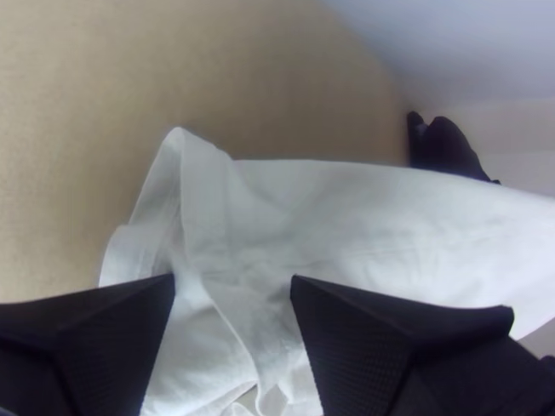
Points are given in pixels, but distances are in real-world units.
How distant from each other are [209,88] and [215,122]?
21 mm

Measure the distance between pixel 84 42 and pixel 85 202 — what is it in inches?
3.00

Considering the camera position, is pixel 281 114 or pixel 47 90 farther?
pixel 281 114

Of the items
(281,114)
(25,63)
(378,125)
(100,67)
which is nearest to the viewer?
(25,63)

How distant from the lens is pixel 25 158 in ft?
0.270

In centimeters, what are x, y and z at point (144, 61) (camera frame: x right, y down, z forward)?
(-6.5, -7.5, 12.5)

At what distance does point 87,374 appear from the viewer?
4.2cm

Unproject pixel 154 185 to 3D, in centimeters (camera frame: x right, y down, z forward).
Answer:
(-5.6, -1.1, 12.5)

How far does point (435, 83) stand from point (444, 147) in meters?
0.327

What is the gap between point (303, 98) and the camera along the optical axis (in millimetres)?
236

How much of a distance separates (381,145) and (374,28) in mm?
285

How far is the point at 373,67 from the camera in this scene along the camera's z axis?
40.6 centimetres

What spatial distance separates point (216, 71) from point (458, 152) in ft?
1.725

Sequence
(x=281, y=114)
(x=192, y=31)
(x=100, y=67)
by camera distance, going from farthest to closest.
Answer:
1. (x=281, y=114)
2. (x=192, y=31)
3. (x=100, y=67)

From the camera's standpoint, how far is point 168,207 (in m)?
0.122

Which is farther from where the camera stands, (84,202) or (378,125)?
(378,125)

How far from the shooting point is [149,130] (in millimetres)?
129

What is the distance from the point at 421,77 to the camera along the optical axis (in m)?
0.673

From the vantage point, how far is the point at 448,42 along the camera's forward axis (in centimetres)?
49.5

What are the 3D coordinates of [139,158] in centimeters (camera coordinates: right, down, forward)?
(-6.4, -2.3, 12.5)

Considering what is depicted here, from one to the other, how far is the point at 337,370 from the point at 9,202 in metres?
0.128

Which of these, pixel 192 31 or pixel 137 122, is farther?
pixel 192 31

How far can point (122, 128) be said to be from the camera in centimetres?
11.7
